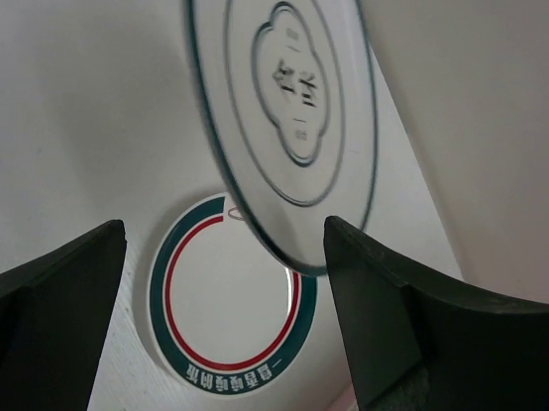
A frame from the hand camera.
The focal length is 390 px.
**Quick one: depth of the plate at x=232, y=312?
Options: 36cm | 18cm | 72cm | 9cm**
36cm

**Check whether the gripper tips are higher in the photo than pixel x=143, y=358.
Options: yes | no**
yes

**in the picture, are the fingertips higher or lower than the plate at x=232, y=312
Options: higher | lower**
higher

